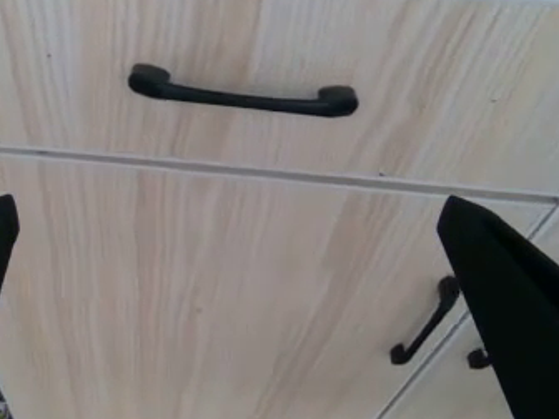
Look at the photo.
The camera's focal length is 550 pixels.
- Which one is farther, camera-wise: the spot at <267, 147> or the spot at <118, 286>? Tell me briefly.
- The spot at <118, 286>.
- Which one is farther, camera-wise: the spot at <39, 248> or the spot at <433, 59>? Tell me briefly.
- The spot at <39, 248>.
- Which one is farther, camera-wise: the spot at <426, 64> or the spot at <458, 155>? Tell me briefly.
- The spot at <458, 155>.
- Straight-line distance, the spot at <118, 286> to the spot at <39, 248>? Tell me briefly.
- Estimated: 72 millimetres.
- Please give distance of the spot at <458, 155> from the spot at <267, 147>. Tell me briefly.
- Just about 111 millimetres.
